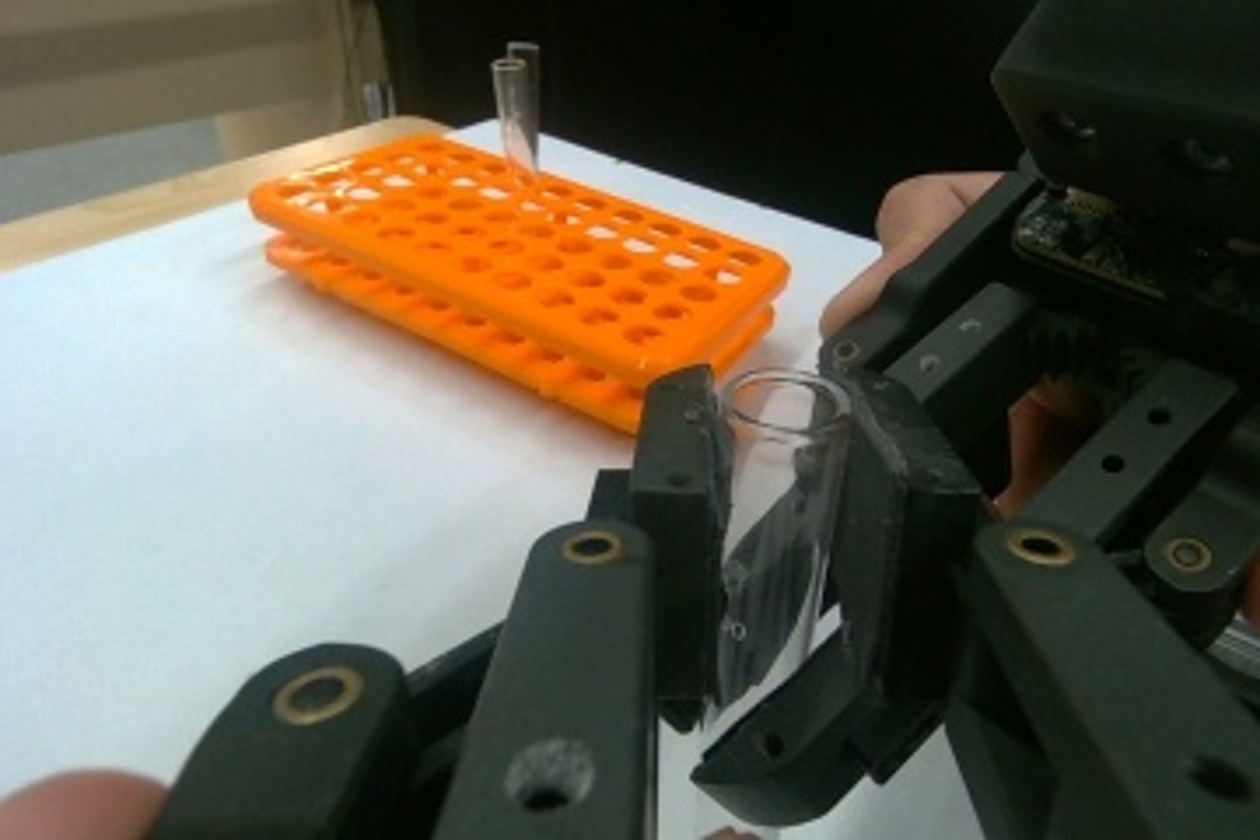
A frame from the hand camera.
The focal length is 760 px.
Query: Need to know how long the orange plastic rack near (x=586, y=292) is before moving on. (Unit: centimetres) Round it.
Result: 25 cm
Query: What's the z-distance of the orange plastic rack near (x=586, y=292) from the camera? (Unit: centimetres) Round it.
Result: 32 cm
